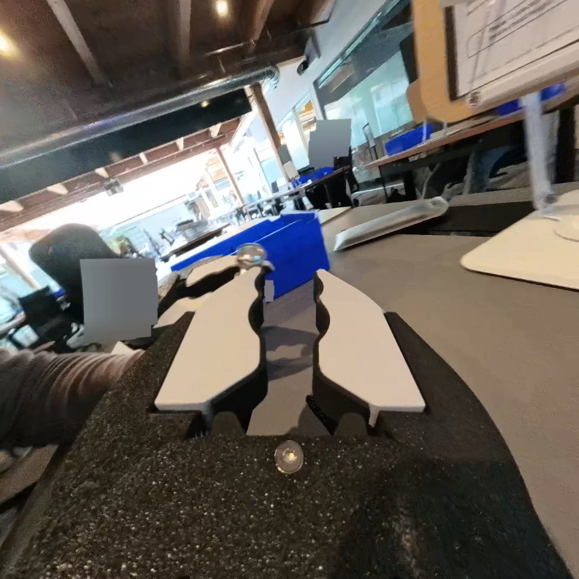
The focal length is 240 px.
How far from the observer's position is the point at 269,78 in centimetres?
452.9

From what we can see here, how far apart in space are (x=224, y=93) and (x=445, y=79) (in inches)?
206.32

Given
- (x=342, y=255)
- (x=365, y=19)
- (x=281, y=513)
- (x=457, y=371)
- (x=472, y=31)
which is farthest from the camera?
(x=365, y=19)

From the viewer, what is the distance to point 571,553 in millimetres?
93

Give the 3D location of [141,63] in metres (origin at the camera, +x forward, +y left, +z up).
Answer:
(3.805, 2.312, 3.545)

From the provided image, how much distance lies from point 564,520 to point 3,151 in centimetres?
553.9

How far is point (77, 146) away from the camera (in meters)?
4.012

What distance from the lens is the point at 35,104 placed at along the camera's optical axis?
3.400 m

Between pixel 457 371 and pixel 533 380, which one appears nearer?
pixel 533 380

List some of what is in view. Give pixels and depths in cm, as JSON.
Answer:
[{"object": "grey table", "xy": [438, 313], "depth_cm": 23.1}]

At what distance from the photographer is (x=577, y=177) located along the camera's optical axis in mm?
2017

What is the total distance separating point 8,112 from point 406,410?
218.96 inches

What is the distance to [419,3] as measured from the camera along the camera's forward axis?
0.884 feet

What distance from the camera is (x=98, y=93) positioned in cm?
365.1

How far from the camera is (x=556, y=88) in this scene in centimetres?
125.2

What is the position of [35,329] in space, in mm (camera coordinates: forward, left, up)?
(2789, 2920, -459)

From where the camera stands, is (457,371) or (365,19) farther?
(365,19)

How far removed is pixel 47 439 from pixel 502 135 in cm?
196.1
